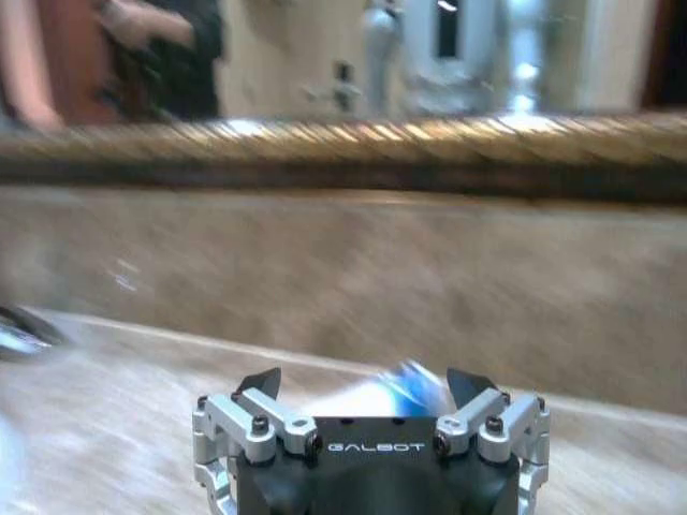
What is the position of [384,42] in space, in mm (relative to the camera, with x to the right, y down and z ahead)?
(114, -510, 1065)

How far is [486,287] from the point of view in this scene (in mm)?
299

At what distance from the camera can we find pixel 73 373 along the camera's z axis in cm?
35.1

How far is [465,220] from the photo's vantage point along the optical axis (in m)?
0.297

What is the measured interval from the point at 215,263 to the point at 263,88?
218.2cm

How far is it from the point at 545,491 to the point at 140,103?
4.882ft

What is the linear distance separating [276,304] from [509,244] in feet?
0.739

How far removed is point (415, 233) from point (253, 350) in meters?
0.198

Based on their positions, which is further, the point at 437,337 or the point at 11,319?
the point at 11,319

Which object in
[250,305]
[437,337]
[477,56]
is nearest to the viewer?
[437,337]

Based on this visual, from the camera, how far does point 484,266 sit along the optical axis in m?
0.298

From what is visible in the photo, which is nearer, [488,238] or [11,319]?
[488,238]

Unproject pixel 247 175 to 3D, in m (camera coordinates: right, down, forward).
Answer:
(-0.100, -0.067, 0.348)

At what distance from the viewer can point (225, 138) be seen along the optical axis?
0.337 meters

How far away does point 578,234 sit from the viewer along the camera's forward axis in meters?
0.273

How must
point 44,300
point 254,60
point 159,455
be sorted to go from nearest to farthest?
point 159,455 < point 44,300 < point 254,60

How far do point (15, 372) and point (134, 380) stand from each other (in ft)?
0.447

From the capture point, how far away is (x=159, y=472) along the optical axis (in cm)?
24.6

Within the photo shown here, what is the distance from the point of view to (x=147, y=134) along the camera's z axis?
363mm

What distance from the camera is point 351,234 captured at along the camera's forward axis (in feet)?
1.076

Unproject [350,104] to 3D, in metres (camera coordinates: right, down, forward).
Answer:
(0.008, -0.313, 0.911)

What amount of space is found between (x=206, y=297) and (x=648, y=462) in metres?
0.403
